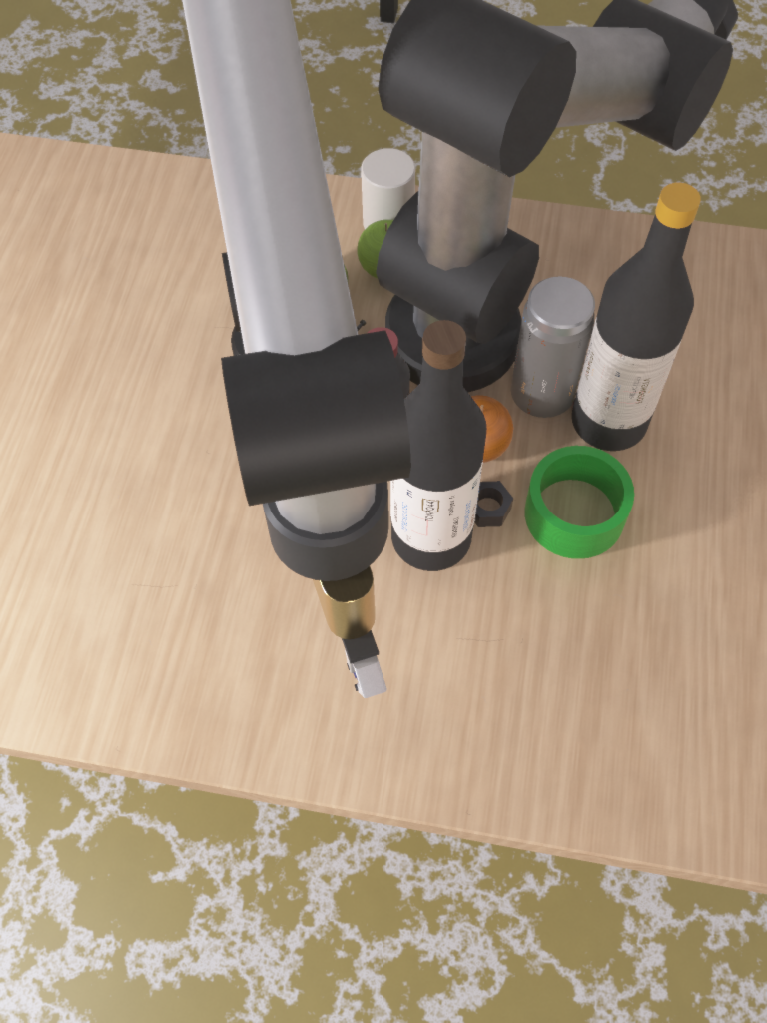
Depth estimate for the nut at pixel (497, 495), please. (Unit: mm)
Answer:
1020
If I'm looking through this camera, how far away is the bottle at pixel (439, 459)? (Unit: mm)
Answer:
826
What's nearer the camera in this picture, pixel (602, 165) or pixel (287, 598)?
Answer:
pixel (287, 598)
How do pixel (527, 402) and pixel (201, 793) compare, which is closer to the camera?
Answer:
pixel (527, 402)
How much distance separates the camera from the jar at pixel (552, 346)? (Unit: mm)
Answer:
967
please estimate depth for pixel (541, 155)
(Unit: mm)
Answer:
2089
